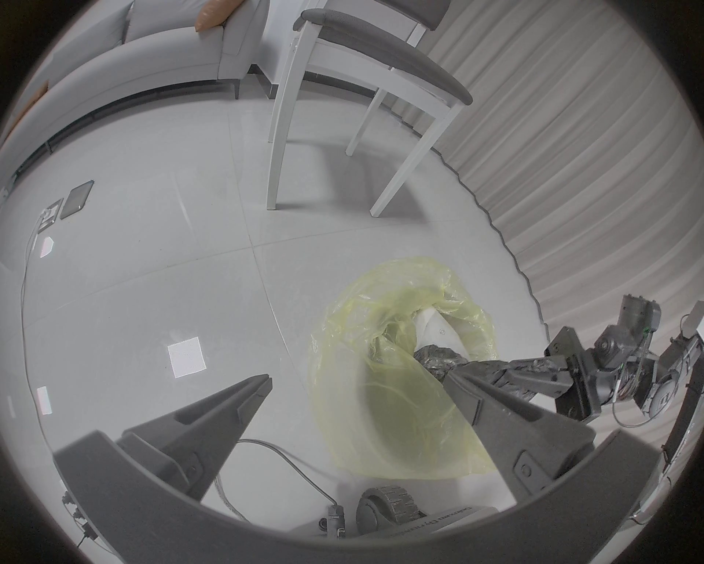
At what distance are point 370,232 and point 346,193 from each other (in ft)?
0.562

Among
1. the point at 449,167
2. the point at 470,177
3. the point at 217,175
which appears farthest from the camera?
the point at 449,167

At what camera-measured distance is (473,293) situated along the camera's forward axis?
706mm

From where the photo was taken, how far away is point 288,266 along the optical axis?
1.390ft

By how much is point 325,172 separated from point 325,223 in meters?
0.251

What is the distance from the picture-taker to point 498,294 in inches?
31.54

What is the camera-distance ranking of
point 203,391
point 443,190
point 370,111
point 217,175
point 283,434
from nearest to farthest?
point 203,391 → point 283,434 → point 217,175 → point 370,111 → point 443,190

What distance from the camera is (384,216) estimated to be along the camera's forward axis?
644 mm

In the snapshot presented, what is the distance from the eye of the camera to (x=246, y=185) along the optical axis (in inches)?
18.28

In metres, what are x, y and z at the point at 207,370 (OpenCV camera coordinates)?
(-0.260, 0.157, 0.274)

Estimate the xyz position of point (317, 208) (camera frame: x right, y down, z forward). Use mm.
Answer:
(-100, -222, 533)

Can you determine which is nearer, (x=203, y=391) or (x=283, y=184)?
(x=203, y=391)

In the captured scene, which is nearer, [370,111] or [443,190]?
[370,111]

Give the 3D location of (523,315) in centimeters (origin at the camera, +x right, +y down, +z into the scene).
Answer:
(99.6, 18.7, 86.3)

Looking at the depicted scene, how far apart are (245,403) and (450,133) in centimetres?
187.6

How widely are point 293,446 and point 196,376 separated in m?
0.220

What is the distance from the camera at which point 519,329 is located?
30.84 inches

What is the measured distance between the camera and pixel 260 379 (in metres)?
0.084

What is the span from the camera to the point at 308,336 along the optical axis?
1.247 ft

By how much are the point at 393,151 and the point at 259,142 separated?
29.97 inches

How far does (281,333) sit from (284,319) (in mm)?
29

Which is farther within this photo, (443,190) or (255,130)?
(443,190)

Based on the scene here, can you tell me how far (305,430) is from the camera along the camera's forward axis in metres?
0.299
